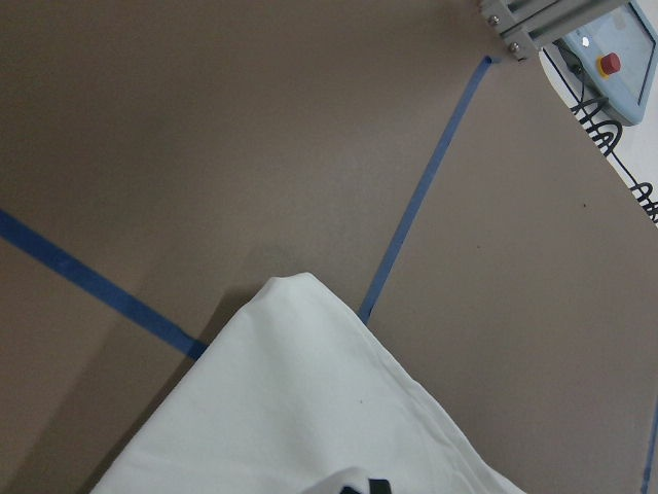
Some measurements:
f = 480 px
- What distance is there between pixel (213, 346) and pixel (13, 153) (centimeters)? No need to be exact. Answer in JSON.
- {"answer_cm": 14}
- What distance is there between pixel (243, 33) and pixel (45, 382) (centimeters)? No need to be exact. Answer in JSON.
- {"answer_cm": 23}
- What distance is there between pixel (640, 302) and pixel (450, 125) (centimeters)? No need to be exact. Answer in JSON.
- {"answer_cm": 33}
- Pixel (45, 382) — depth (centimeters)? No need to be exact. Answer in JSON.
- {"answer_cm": 22}
